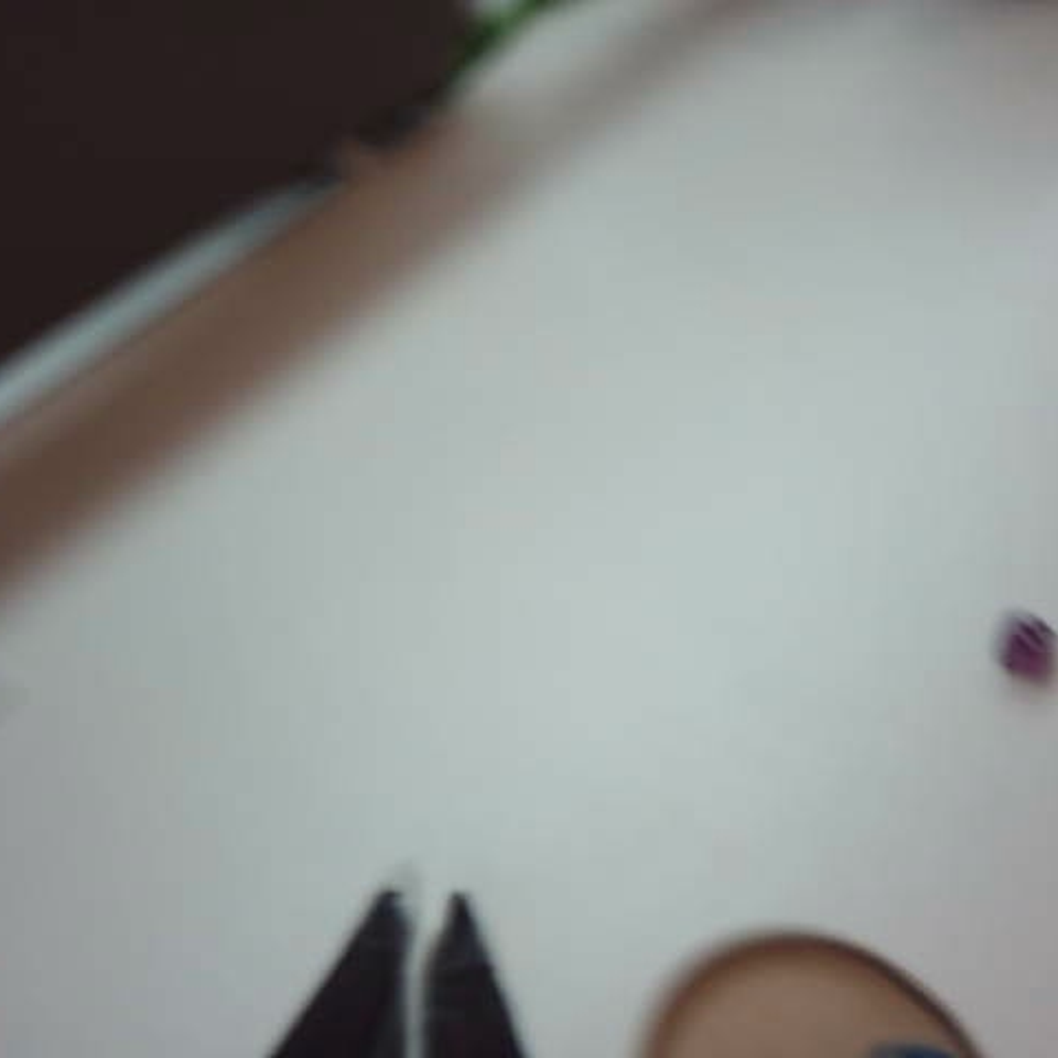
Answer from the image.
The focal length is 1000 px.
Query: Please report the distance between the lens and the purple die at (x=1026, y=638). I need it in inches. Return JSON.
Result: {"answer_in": 10.6}
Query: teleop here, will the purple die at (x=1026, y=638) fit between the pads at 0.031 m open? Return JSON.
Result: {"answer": true}
